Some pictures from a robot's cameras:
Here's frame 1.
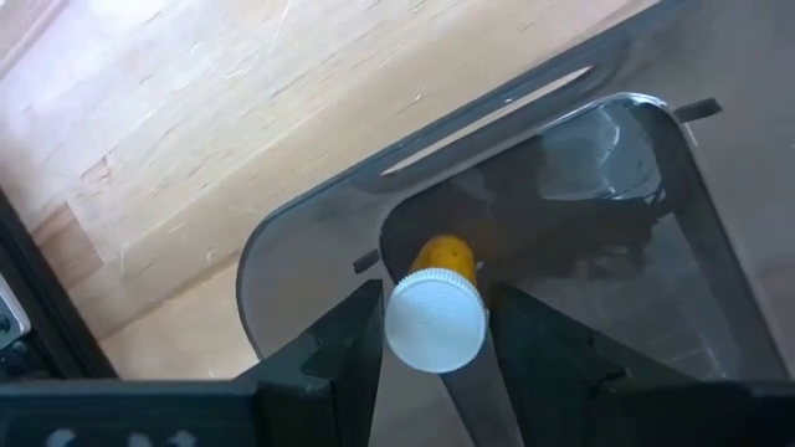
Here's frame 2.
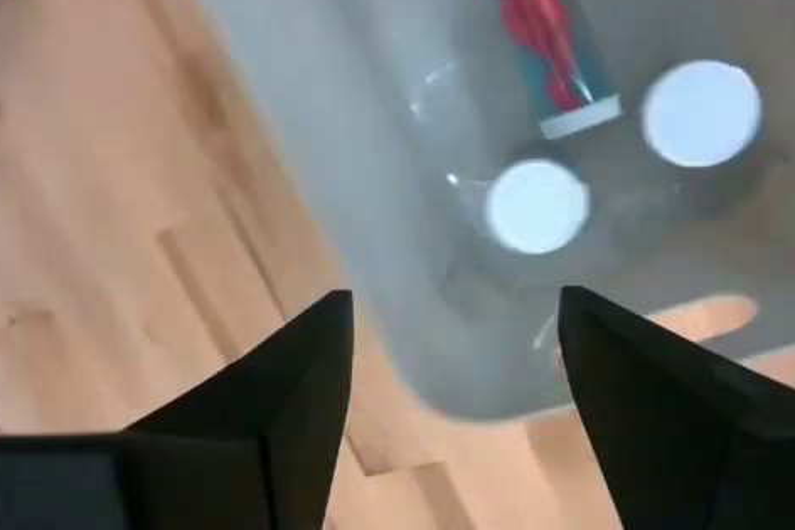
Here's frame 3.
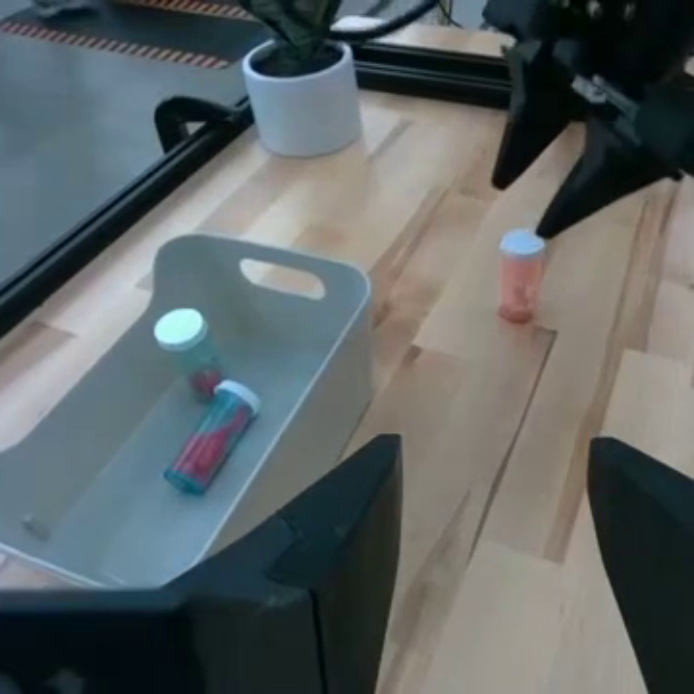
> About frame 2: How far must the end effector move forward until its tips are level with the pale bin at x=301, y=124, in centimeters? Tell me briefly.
Approximately 6.4 cm.
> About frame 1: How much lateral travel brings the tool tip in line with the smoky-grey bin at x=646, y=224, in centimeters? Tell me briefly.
About 8.0 cm to the right.
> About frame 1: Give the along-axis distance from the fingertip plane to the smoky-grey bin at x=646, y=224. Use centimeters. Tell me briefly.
4.3 cm forward.
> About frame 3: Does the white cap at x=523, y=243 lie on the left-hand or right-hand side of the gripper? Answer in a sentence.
The answer is right.
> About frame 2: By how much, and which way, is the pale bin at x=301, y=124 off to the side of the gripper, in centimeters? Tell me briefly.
4.4 cm to the left.
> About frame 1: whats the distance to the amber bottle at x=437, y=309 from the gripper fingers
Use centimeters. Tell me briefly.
About 1.0 cm from the amber bottle at x=437, y=309.
